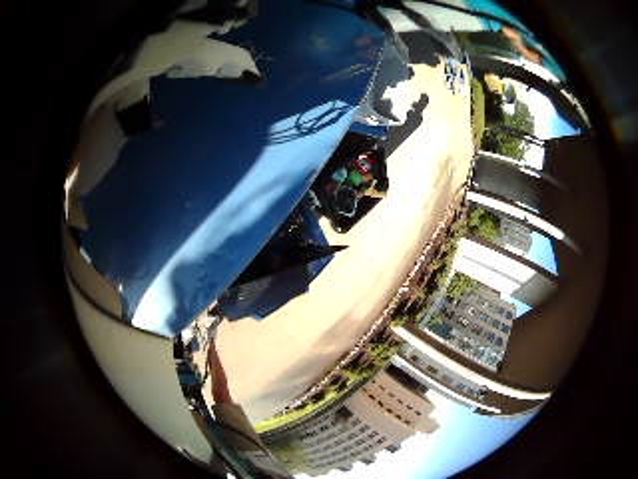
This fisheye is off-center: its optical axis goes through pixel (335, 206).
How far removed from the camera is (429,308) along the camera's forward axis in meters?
4.400

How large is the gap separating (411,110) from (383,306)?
3891mm

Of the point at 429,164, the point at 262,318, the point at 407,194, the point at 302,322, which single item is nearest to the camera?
the point at 262,318

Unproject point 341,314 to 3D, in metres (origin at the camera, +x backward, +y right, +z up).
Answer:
(-2.005, 0.120, -1.375)

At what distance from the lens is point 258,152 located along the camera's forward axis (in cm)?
10.8

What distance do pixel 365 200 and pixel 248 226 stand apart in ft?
3.118

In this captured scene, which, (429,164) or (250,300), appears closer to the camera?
(250,300)

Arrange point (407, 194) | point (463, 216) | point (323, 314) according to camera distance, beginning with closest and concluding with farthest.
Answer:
point (323, 314)
point (407, 194)
point (463, 216)

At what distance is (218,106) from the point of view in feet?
0.240

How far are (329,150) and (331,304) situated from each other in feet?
6.304

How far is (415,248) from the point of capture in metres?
3.241

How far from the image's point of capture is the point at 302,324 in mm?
1486

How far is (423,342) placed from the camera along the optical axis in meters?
3.040

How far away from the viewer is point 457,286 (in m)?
4.765

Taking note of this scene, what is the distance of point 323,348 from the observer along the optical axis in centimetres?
209.5

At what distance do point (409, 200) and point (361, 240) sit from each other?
1.139 m

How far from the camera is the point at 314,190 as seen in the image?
0.818 metres

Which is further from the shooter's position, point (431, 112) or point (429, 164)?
point (429, 164)

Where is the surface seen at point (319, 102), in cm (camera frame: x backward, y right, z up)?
(-12.3, -1.4, 11.6)

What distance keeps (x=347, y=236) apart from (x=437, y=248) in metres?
4.601

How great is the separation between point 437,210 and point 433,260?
1.790 meters

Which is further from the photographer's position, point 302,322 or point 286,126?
point 302,322

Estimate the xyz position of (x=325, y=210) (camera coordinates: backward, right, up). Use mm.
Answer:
(-854, -45, 59)
